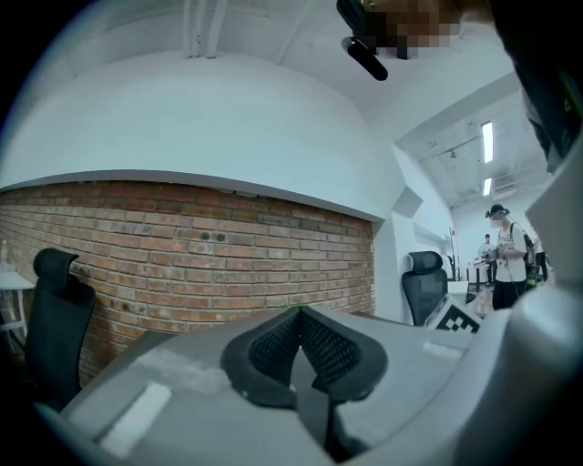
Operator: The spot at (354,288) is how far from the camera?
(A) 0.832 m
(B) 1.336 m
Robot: A
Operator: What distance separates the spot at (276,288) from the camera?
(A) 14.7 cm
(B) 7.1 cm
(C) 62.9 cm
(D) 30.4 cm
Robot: C
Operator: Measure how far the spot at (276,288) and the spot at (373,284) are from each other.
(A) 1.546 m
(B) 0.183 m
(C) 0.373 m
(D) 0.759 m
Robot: D
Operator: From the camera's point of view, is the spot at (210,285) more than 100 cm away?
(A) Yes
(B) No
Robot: B
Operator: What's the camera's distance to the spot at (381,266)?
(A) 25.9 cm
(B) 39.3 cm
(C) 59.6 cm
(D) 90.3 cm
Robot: D
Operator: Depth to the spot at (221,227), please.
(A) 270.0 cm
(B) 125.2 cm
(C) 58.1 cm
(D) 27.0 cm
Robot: C
